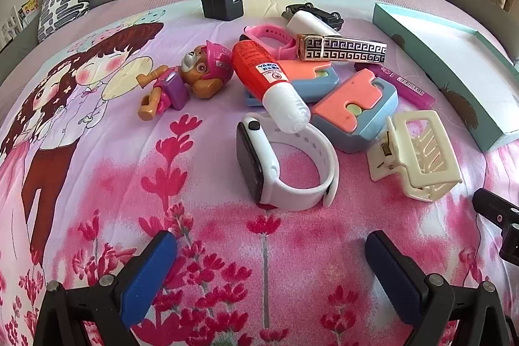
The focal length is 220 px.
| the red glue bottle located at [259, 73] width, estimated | 0.021 meters |
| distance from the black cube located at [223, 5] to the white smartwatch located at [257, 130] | 0.223 meters |
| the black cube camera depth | 0.216 meters |
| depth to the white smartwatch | 0.102 meters |
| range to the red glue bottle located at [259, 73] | 0.116 meters |
